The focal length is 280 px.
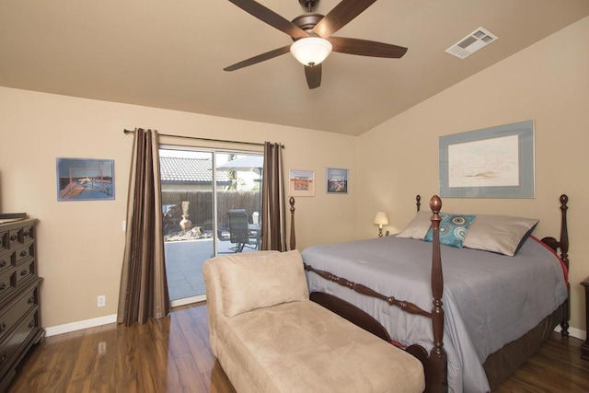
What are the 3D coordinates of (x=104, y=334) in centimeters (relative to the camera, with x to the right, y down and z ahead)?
(-185, 135, 272)

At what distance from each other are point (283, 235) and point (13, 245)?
2.71 meters

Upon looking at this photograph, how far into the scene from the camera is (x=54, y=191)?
2.74 metres

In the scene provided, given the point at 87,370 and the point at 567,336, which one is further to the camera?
the point at 567,336

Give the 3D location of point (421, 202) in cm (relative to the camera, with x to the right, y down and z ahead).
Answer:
(175, 8, 386)

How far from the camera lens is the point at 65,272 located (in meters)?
2.79

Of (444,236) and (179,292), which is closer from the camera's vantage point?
(444,236)

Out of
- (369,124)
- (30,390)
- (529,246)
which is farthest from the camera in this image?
(369,124)

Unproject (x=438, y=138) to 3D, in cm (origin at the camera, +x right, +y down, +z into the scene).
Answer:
(187, -75, 363)

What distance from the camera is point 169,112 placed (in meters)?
3.28

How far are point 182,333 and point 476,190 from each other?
11.7 ft

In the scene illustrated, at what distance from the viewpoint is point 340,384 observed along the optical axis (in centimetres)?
125

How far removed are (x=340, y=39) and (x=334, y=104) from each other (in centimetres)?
200

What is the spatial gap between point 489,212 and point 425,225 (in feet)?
2.30

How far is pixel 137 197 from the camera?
9.80ft

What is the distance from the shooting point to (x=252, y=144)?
12.5 feet

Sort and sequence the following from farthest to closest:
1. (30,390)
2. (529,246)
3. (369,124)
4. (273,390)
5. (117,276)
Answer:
(369,124)
(117,276)
(529,246)
(30,390)
(273,390)

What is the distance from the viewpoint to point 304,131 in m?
4.30

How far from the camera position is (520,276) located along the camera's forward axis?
2.01m

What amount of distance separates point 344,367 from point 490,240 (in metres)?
2.02

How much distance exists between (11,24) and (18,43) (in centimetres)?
21

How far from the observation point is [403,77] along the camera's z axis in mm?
3156
